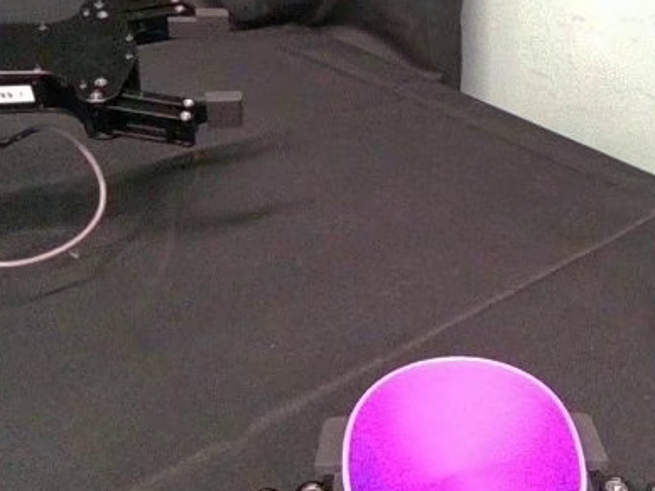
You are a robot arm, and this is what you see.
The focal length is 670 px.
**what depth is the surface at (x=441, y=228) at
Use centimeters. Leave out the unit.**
40.7

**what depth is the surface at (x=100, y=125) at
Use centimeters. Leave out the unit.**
34.4

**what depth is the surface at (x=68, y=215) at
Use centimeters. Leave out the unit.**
45.1

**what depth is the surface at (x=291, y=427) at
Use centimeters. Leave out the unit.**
28.2

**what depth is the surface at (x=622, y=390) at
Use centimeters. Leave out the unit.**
28.1

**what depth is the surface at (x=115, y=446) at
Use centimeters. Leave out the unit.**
28.3

